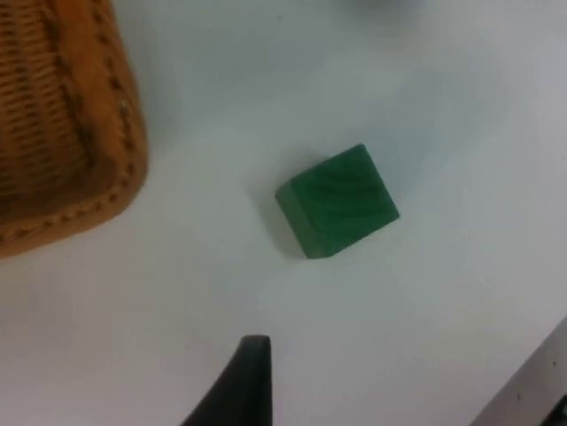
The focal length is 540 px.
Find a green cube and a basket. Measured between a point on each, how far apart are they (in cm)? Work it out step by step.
Green cube: at (335, 203), depth ≈ 29.9 cm
Basket: at (73, 148), depth ≈ 31.3 cm
Gap across the image ≈ 15.2 cm
Depth gap = 31.3 - 29.9 = 1.4 cm
Straight-line distance = √(gap across the image² + depth gap²) = √(15.2² + 1.4²) = 15.3 cm
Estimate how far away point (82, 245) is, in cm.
31.8
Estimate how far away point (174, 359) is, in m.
0.319
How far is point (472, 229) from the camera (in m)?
0.368
